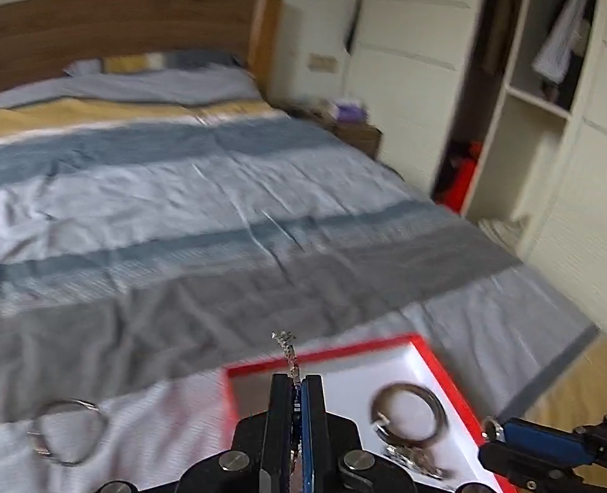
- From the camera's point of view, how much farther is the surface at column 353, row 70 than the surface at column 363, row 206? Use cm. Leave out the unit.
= 120.2
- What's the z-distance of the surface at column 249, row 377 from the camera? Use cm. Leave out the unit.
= 32.1
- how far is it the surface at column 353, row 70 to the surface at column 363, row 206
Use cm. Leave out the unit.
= 151.3
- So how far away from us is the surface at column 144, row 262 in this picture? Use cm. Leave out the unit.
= 47.6
